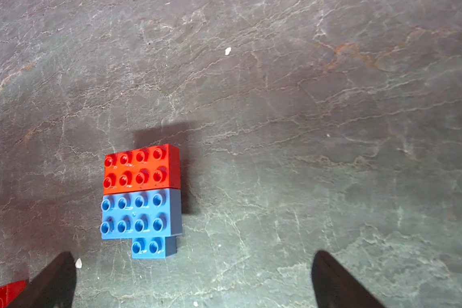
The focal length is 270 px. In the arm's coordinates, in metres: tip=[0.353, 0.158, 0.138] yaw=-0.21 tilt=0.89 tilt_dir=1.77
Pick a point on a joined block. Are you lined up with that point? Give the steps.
Joined block: pixel (142, 197)
Going straight down, the gripper lands at: (267, 242)
Gap right in the picture ≈ -0.083 m
Gap up in the picture ≈ 0.028 m
Picture right, in the arm's axes = (cos(yaw), sin(yaw)) = (cos(-0.21), sin(-0.21)) = (0.978, -0.208)
Picture up, in the arm's axes = (-sin(yaw), cos(yaw)) = (0.208, 0.978)
Move = gap right * picture right + gap up * picture up = -0.083 * (0.978, -0.208) + 0.028 * (0.208, 0.978) = (-0.075, 0.045) m
Target = tip + move = (0.353, 0.158) + (-0.075, 0.045) = (0.278, 0.203) m
Distance to move = sqrt((-0.075)^2 + 0.045^2) = 0.087 m
Lined up (within 0.02 m)? 0.087 >= 0.02, so no
